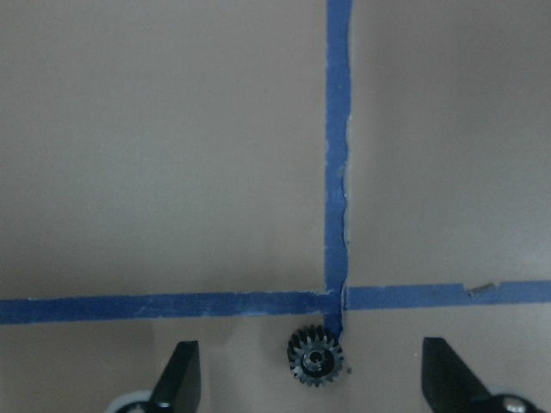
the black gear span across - 23 millimeters
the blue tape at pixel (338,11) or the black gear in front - the blue tape
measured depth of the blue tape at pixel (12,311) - 166 millimeters
